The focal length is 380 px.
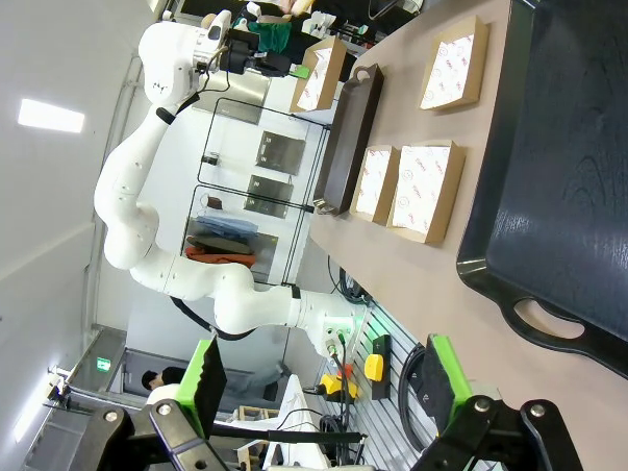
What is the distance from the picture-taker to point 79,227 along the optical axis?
3.36 m

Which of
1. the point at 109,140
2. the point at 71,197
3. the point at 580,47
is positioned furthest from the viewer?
the point at 109,140

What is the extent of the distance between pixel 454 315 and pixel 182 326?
14.744 ft

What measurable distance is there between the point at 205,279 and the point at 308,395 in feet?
1.71

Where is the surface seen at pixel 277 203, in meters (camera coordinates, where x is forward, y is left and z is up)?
(4.421, 0.429, 0.374)

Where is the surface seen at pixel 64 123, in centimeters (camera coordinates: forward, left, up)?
(250.7, 202.7, 91.2)

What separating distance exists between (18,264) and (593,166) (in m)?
3.18

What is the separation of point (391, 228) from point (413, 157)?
0.12 metres

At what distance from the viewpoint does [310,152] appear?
4398 mm

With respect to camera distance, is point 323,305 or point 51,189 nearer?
point 323,305

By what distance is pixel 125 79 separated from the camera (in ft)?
11.50

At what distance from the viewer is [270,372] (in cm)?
455.5

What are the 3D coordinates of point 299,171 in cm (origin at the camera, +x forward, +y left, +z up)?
(441.3, 17.2, 75.5)

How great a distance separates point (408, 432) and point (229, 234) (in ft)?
12.83

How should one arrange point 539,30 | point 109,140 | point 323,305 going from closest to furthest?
point 539,30
point 323,305
point 109,140

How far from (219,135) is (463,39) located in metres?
4.00

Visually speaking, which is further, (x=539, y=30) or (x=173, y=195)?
(x=173, y=195)

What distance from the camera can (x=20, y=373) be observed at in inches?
91.64

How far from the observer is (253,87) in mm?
4127

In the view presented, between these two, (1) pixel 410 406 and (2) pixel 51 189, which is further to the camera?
(2) pixel 51 189

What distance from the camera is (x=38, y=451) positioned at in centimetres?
213.7

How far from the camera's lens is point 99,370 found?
389.4cm

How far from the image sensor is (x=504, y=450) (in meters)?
0.08
